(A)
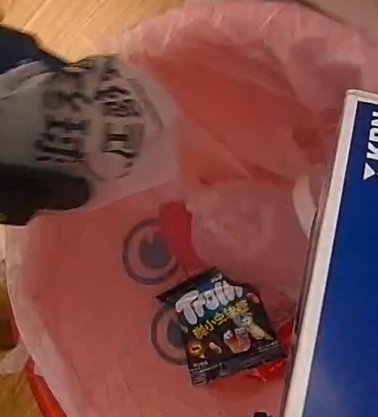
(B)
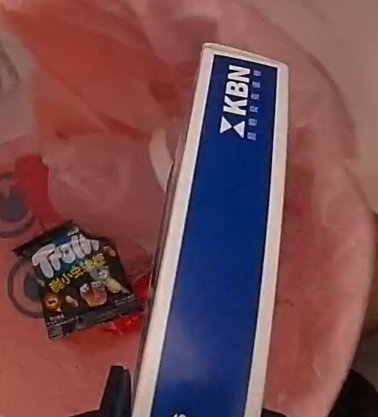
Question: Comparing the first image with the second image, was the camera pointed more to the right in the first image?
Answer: No

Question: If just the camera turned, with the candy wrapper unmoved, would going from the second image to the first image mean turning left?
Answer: Yes

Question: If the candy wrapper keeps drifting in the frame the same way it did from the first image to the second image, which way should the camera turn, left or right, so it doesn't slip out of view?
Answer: Left

